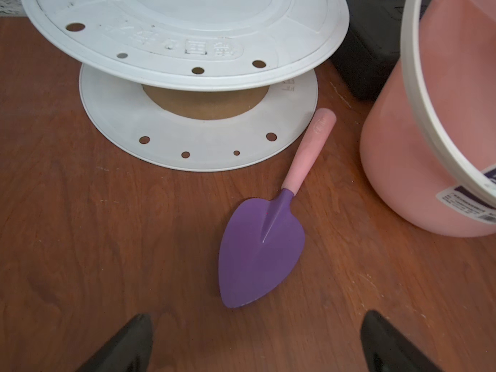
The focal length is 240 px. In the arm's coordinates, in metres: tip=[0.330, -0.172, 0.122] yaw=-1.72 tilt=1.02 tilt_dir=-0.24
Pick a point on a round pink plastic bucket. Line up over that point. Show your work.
Round pink plastic bucket: pixel (442, 128)
Where the gripper would land: (237, 329)
Error right in the image ≈ 0.113 m
Error up in the image ≈ 0.098 m
Image right, in the arm's axes = (cos(yaw), sin(yaw)) = (cos(-1.72), sin(-1.72)) = (-0.149, -0.989)
Image up, in the arm's axes = (-sin(yaw), cos(yaw)) = (0.989, -0.149)
Move = error right * image right + error up * image up = 0.113 * (-0.149, -0.989) + 0.098 * (0.989, -0.149) = (0.080, -0.126) m
Goal = tip + move = (0.330, -0.172) + (0.080, -0.126) = (0.410, -0.298) m
Distance to move = sqrt(0.080^2 + (-0.126)^2) = 0.149 m
Lined up before the move (within 0.02 m)? 0.149 >= 0.02, so no
